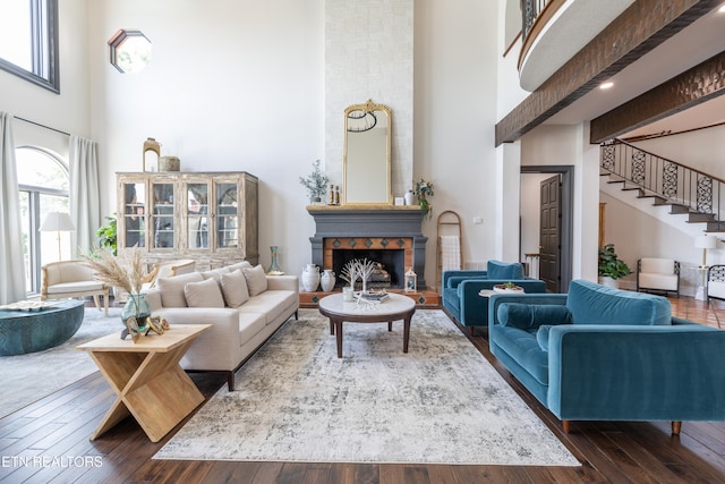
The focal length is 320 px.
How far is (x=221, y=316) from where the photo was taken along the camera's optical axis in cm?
245

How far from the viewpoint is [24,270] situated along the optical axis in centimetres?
456

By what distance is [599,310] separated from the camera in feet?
7.68

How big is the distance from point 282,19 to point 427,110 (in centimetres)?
303

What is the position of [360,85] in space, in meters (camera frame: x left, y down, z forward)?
(0.03, -2.65, 5.46)

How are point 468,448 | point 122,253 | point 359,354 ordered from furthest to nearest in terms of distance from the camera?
point 122,253 → point 359,354 → point 468,448

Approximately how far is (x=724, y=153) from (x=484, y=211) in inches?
210

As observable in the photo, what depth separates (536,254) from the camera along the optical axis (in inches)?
283

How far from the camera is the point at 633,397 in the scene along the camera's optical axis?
6.01 feet

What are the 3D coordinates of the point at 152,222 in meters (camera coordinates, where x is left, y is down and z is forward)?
(3.47, -0.32, 5.32)

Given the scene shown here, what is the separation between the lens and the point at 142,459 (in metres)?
1.74

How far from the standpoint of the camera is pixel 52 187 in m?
5.41

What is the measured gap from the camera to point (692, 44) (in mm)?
2920

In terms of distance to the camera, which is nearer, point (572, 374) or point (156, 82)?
point (572, 374)

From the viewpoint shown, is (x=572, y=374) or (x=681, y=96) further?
(x=681, y=96)

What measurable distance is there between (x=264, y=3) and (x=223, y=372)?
20.3 ft

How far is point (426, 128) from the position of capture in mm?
5746

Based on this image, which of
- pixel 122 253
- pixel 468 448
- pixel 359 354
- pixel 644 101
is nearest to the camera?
pixel 468 448

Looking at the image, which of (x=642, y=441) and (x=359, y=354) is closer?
(x=642, y=441)

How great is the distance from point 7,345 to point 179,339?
249 centimetres

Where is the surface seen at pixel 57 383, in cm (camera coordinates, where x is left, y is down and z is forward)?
(247, 114, 261)

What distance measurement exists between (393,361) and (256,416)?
52.5 inches

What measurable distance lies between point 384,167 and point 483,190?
6.08 feet
